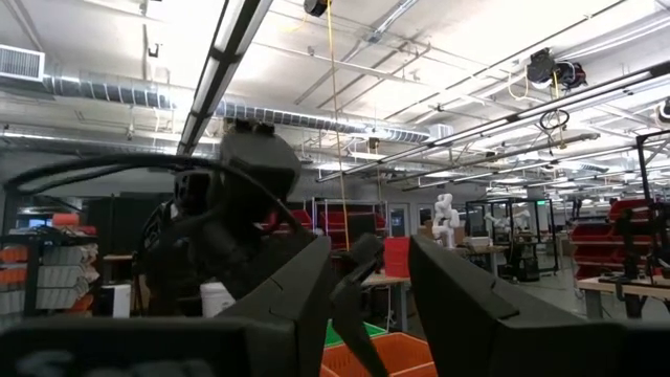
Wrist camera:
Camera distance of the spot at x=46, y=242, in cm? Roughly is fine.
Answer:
~206 cm
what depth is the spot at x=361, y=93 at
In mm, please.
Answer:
~4119 mm
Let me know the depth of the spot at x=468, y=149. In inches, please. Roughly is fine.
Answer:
~216 in
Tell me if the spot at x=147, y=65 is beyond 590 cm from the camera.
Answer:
No
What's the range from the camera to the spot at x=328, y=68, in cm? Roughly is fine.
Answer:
~352 cm
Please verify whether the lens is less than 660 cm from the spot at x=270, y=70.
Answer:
Yes
